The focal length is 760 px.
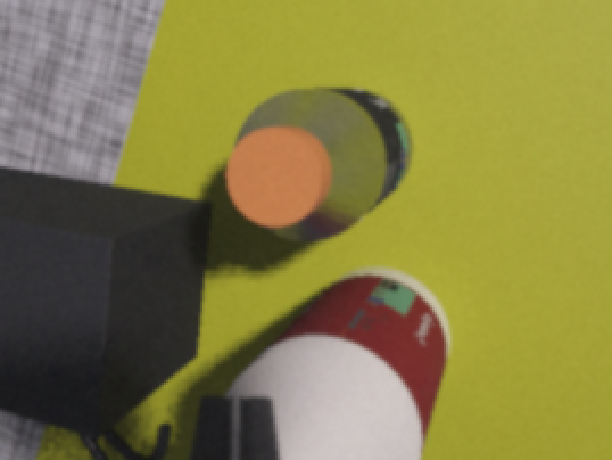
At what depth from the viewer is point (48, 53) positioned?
1.218 ft

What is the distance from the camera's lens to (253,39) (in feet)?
1.12

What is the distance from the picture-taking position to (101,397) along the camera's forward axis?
28.3 centimetres

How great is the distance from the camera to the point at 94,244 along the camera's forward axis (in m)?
0.27

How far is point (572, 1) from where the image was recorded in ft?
1.00

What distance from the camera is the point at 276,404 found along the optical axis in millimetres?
221

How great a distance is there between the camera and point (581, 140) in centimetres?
31.3

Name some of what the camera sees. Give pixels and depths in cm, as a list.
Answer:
- bottle [349,408]: 22.1 cm
